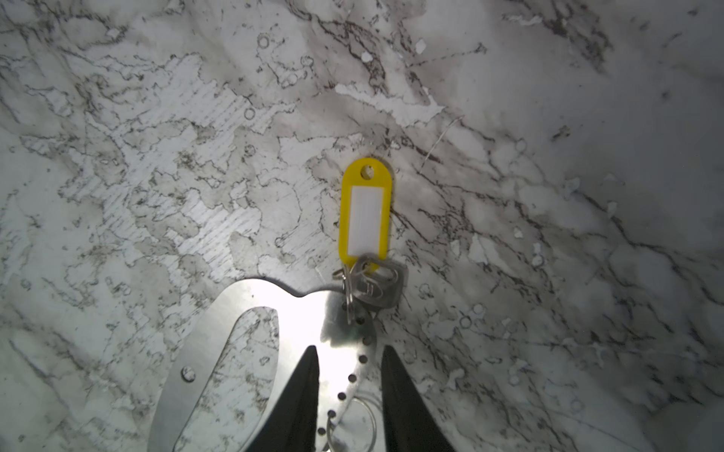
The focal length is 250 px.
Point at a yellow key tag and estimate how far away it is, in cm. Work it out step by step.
Pixel: (365, 179)
Opposite edges: (340, 211), (388, 214)
Apparent size = sqrt((388 - 340)^2 + (214 - 211)^2) = 48 px
Real size ≈ 2.2 cm
Depth = focal length * real size / apparent size = 250 * 2.2 / 48 = 11.5 cm
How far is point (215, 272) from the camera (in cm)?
12.4
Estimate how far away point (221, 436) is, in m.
0.129
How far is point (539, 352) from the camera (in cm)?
11.4
